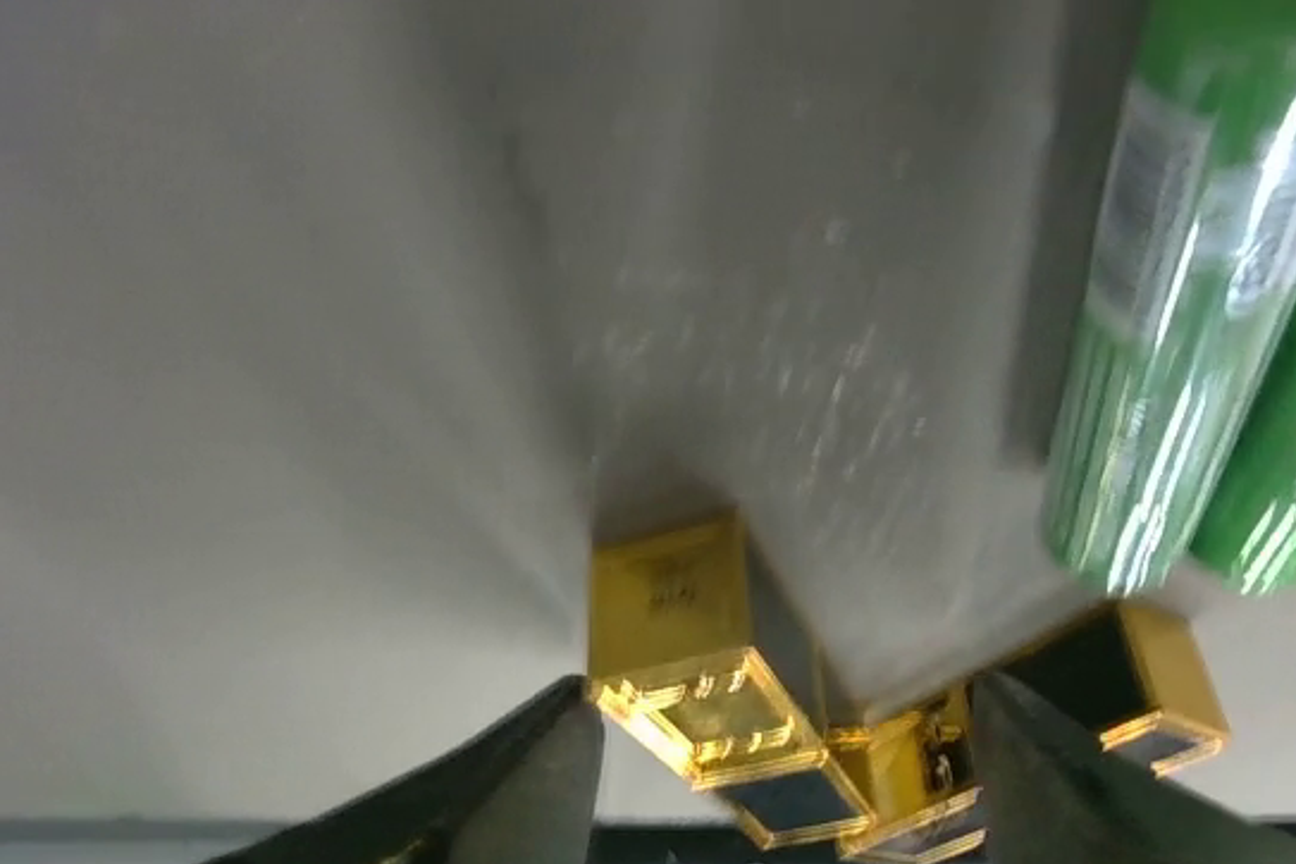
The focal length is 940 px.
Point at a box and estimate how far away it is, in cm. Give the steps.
Position in the image: (1122, 667)
Opposite edges: (1065, 623), (1223, 746)
Span in the image = √((1223 - 1065)² + (746 - 623)²) = 200 px
Real span ≈ 3.3 cm
Distance from the camera = focal length · real span / span in the image = 940 · 3.3 / 200 = 15.5 cm
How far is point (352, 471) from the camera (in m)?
0.114
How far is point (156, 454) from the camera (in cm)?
10.9
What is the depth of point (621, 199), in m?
0.086
